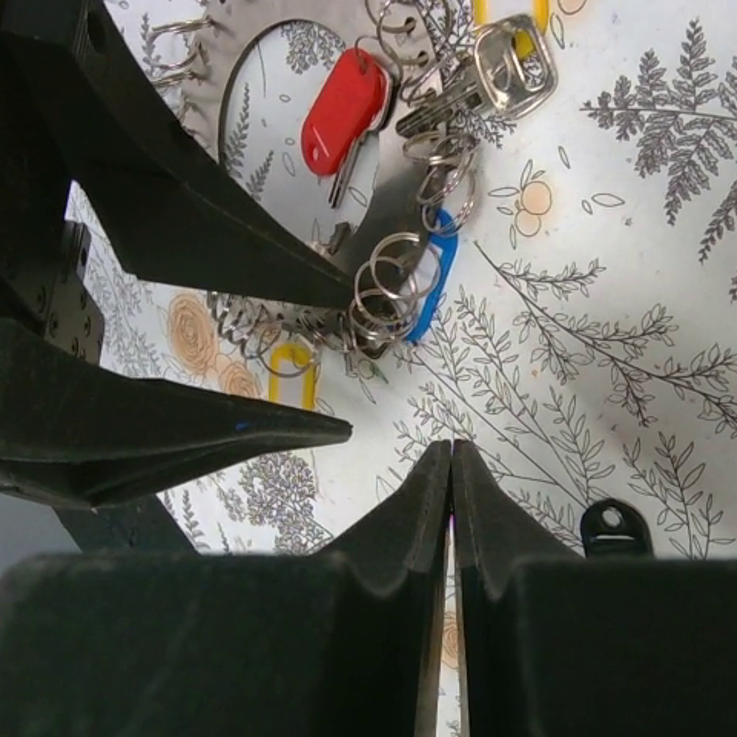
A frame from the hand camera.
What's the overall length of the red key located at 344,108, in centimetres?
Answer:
Roughly 4.5cm
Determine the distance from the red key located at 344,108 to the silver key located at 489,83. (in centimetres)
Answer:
Roughly 5.3cm
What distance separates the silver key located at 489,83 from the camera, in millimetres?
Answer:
Roughly 179mm
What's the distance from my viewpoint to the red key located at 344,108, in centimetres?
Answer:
Roughly 20.2cm
